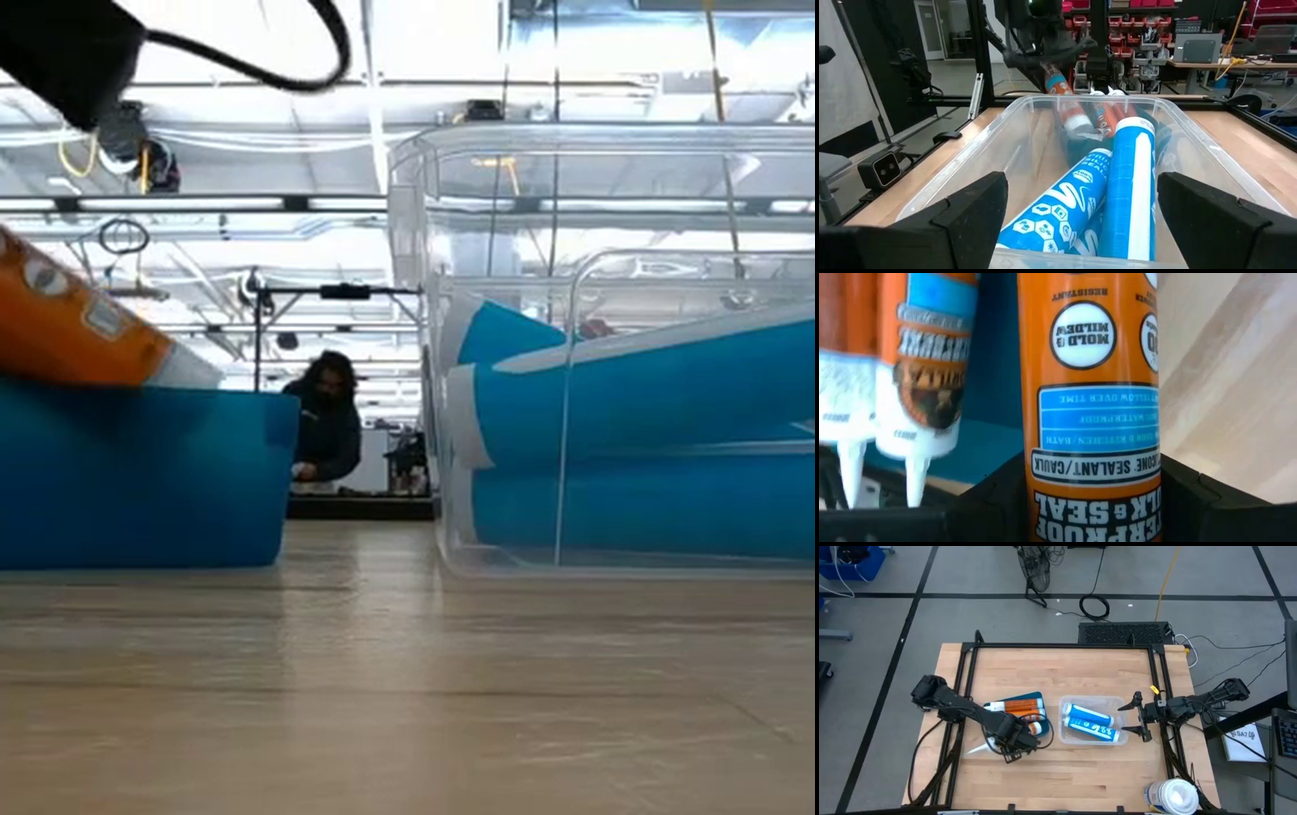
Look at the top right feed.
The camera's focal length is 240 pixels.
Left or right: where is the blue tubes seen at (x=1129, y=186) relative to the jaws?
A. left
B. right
B
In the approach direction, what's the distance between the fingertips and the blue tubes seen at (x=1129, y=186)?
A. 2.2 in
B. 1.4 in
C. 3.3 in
C
